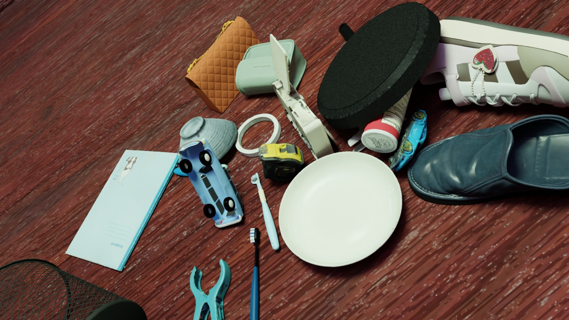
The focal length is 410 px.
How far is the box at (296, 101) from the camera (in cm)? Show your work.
Opposite edges: (269, 36), (333, 151)
True size ≈ 21.1 cm
Size in pixels = √((333 − 269)² + (151 − 36)²) = 132 px
Depth = focal length × true size / size in pixels = 410 × 21.1 / 132 = 65.5 cm
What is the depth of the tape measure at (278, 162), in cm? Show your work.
Opposite edges: (260, 159), (304, 159)
True size ≈ 7.2 cm
Size in pixels = 304 − 260 = 44 px
Depth = focal length × true size / size in pixels = 410 × 7.2 / 44 = 67.1 cm
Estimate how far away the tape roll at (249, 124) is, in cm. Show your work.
Opposite edges: (236, 149), (277, 119)
True size ≈ 9.5 cm
Size in pixels = √((277 − 236)² + (149 − 119)²) = 51 px
Depth = focal length × true size / size in pixels = 410 × 9.5 / 51 = 76.4 cm
